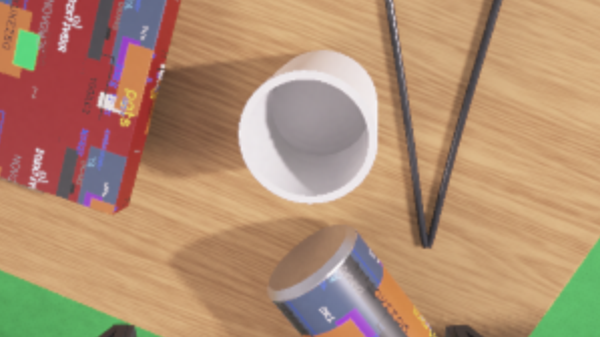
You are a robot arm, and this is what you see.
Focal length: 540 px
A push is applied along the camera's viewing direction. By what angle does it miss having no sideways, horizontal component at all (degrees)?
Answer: 23
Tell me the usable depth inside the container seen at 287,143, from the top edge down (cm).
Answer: 5.6
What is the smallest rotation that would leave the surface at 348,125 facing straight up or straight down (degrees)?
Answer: 0
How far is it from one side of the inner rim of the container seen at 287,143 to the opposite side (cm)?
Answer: 6.0
